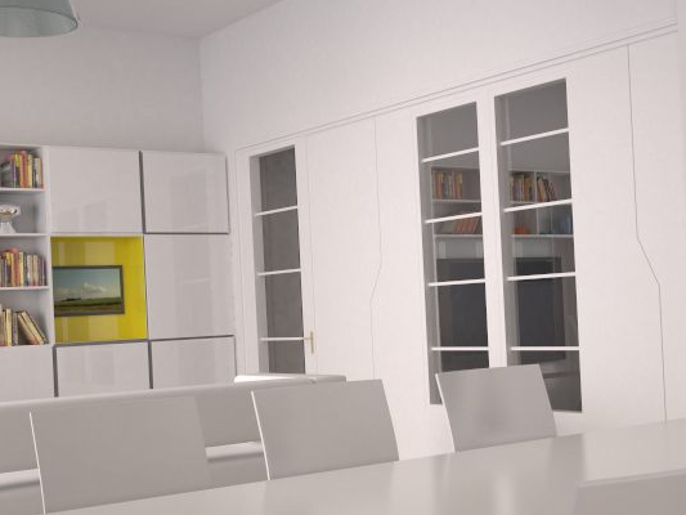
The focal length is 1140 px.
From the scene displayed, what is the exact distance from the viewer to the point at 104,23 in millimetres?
9241

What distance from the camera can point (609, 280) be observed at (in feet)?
19.5

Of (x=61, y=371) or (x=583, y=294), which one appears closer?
(x=583, y=294)

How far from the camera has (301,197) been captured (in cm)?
849

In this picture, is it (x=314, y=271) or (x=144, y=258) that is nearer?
(x=314, y=271)

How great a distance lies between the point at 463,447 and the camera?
3.78m

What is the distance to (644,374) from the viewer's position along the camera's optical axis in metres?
5.74

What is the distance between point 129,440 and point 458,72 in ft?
14.1

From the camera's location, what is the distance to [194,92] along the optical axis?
9.78 m

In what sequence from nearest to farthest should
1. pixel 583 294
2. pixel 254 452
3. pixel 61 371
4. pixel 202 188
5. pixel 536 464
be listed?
pixel 536 464 < pixel 254 452 < pixel 583 294 < pixel 61 371 < pixel 202 188

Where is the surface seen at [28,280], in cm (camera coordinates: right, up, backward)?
(-228, -17, -857)

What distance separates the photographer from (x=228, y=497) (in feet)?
8.95

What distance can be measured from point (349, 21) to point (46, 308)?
308cm

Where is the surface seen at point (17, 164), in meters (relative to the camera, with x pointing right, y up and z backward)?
(-2.36, 0.67, -8.59)

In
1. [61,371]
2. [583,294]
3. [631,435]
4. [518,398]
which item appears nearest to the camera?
[631,435]

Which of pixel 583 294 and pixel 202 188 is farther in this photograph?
pixel 202 188

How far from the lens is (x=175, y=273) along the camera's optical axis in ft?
30.0

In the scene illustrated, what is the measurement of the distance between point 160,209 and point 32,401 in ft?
15.1

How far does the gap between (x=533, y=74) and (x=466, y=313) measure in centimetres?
153

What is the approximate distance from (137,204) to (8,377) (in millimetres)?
1631

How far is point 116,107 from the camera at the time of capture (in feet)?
30.8

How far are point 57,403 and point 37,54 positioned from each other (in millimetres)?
5054

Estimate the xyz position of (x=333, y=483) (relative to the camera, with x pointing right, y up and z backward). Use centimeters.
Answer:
(-2, -57, -285)
